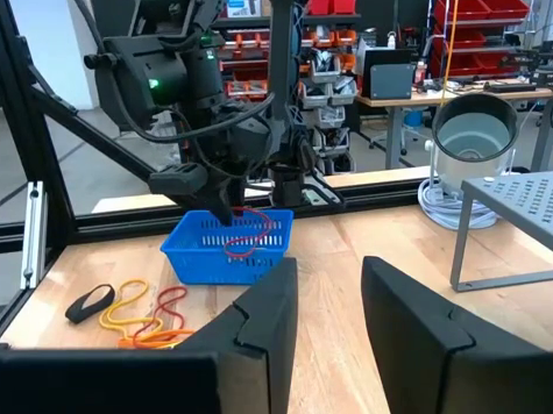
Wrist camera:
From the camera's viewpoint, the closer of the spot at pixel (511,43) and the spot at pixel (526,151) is the spot at pixel (526,151).
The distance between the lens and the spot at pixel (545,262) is forty-seven centimetres.
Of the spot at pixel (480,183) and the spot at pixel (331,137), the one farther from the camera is the spot at pixel (331,137).
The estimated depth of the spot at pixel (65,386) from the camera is four centimetres.
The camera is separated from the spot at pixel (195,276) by forty-seven centimetres.
